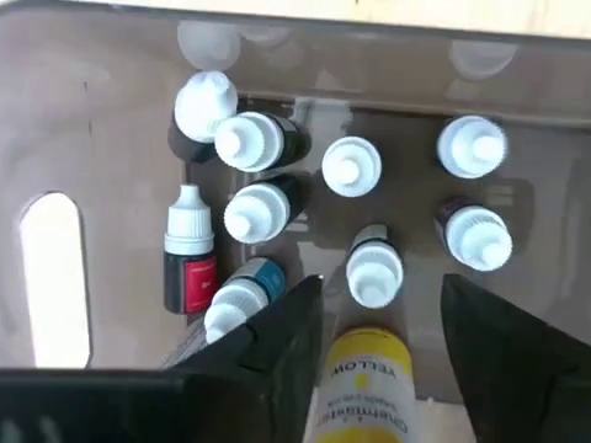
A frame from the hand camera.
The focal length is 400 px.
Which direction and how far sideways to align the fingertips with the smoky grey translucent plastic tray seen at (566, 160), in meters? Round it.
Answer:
0.07 to the right
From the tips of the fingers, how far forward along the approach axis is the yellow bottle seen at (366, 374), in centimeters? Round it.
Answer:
1
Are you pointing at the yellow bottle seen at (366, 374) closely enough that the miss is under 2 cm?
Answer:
no
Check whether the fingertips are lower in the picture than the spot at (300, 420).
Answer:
no
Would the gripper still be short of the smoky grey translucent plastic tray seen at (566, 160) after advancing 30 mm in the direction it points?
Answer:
yes
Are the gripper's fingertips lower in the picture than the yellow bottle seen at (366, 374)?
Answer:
no
